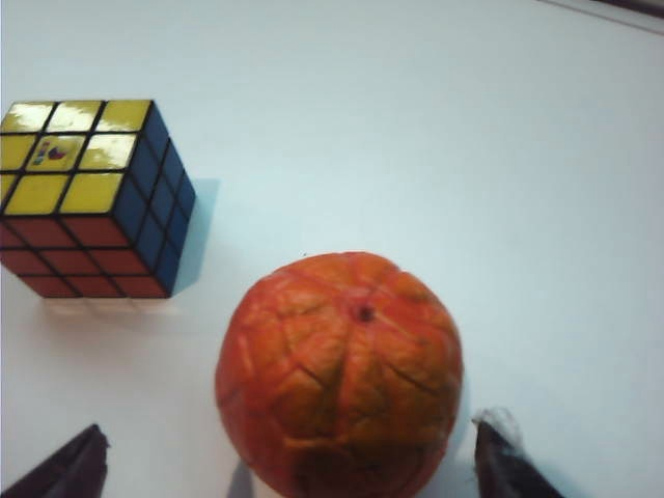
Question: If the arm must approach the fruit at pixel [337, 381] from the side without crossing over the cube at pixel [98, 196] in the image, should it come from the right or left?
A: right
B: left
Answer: A

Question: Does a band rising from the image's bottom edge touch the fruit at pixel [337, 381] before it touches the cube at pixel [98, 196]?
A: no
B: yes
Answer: B

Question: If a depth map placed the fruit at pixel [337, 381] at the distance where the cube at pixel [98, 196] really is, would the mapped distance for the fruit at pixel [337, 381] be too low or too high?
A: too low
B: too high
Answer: B

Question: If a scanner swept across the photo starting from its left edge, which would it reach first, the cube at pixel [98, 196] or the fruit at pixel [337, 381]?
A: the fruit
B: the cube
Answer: B

